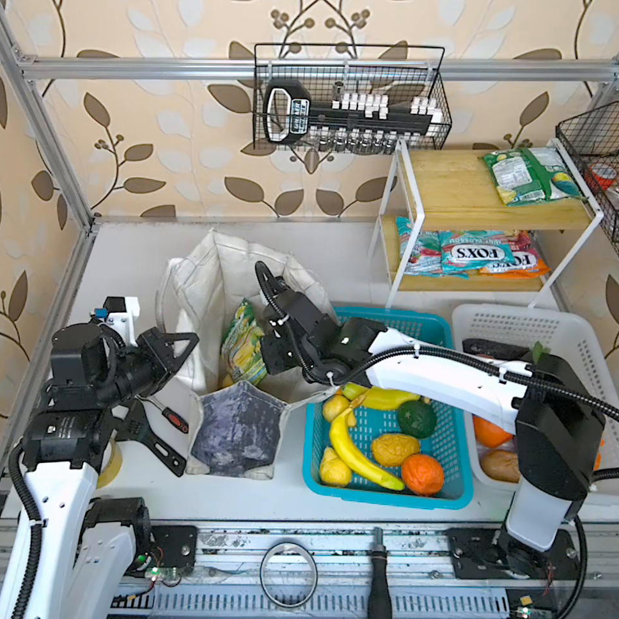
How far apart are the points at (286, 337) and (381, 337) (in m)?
0.130
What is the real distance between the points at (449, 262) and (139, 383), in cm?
59.2
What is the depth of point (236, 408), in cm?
70.3
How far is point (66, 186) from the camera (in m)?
1.165
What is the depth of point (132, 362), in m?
0.634
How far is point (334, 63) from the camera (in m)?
0.924
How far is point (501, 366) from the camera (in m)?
0.502
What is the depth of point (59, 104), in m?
1.013
